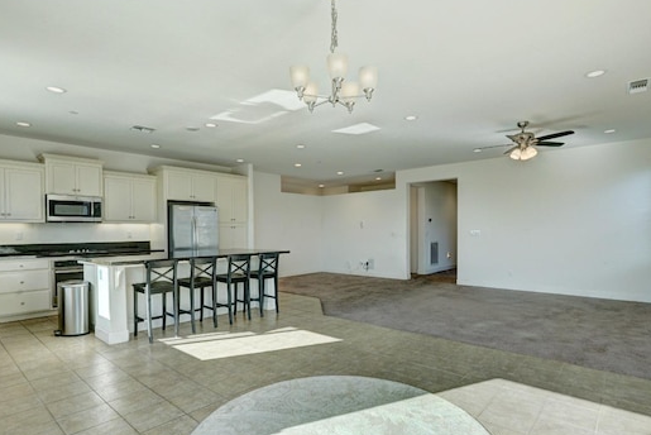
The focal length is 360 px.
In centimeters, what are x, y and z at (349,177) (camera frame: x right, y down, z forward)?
(70, -111, 1041)

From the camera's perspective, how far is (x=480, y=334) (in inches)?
174

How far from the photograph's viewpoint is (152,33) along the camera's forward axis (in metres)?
2.83

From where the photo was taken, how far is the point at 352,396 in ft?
6.43

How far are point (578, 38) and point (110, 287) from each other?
5.22 meters

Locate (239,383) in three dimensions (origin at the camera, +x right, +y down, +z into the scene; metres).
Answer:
(-0.74, 1.43, 3.08)

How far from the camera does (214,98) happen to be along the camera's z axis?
417 centimetres

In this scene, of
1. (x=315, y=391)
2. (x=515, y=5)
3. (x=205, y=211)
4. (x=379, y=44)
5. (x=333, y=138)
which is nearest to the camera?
(x=315, y=391)

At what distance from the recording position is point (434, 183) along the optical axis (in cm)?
1030

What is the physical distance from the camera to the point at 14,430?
2385 millimetres

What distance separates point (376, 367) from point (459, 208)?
5.79 metres

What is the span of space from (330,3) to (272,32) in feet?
1.81

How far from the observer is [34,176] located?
5658 millimetres

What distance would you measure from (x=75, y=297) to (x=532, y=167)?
8.02m

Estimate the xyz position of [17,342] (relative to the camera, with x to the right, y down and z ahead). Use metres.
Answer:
(-3.66, 1.49, 4.33)

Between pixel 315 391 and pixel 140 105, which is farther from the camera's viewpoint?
pixel 140 105

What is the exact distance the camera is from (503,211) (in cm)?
764

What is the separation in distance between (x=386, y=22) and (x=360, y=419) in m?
2.56

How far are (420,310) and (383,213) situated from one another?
14.0ft

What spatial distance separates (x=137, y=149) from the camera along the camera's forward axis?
22.0ft

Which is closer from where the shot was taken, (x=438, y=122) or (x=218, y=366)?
(x=218, y=366)

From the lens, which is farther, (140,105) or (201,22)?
(140,105)

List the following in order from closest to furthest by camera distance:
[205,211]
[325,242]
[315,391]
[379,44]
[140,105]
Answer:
[315,391]
[379,44]
[140,105]
[205,211]
[325,242]
